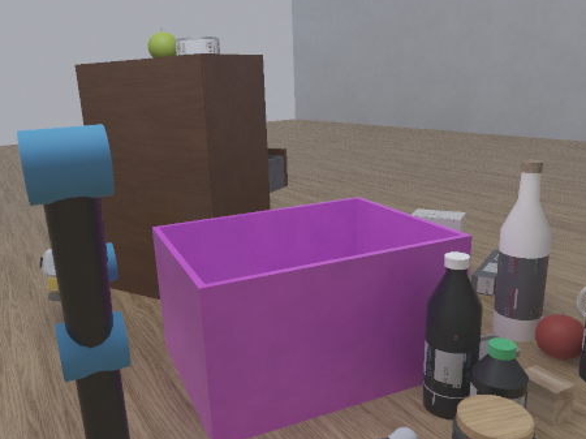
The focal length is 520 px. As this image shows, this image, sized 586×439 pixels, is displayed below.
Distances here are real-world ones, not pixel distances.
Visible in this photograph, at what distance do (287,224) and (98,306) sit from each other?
51.1cm

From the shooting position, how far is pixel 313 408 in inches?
27.44

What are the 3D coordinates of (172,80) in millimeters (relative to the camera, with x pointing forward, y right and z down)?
(941, -220, -254)

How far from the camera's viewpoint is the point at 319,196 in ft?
6.681

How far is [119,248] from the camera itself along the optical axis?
1.126 meters

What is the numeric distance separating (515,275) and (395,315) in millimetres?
270

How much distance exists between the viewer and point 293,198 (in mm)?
2009

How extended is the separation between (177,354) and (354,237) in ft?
1.353

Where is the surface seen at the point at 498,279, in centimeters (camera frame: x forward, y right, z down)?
(90.1, 35.1, 10.3)

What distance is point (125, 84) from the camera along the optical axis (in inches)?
39.29

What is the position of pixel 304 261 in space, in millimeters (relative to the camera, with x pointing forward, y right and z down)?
(980, 21, 79)

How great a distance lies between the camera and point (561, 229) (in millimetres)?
1499

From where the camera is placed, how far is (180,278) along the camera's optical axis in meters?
0.683

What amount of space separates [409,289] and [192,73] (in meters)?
0.530

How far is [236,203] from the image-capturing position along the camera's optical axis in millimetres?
1033

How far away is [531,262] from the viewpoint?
33.56 inches

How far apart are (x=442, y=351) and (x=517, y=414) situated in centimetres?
13.7

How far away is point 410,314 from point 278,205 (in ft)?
3.990
